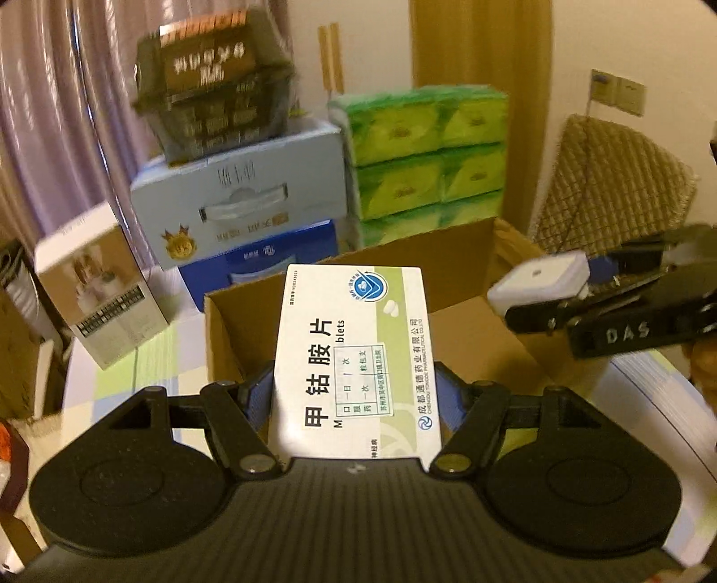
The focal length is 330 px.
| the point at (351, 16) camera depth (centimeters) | 64.9 |
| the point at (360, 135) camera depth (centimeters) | 38.7 |
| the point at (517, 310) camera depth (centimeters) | 19.1 |
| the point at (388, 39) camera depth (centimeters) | 58.4 |
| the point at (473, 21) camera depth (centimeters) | 53.2 |
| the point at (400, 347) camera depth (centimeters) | 13.4 |
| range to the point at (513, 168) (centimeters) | 85.7 |
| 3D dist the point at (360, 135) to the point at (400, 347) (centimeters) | 33.0 |
